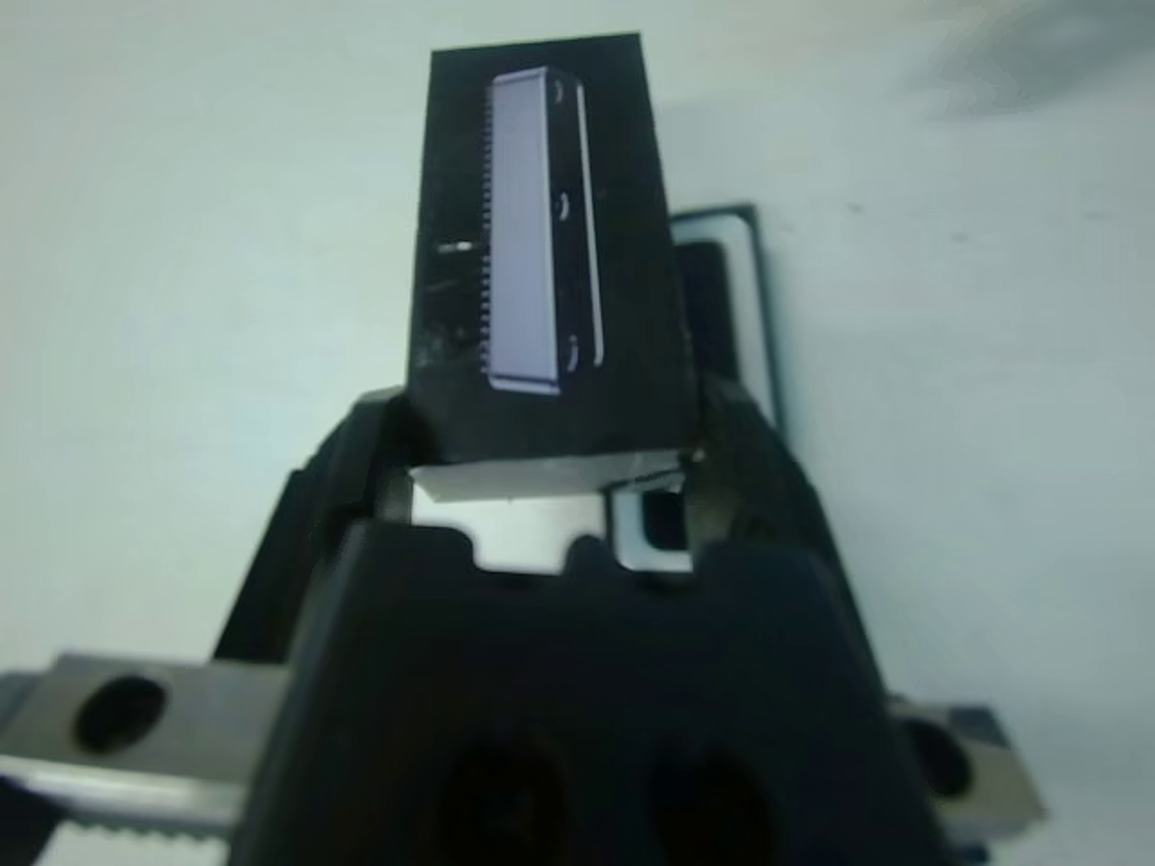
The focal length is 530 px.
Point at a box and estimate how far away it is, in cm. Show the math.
Pixel: (551, 386)
Edges: (415, 279), (674, 257)
Span in pixels = √((674 − 415)² + (279 − 257)²) = 260 px
Physical span ≈ 5.5 cm
Depth = focal length × physical span ÷ span in pixels = 530 × 5.5 ÷ 260 = 11.2 cm
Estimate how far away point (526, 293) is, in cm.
11.0
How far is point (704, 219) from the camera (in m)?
0.158
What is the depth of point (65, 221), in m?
0.270
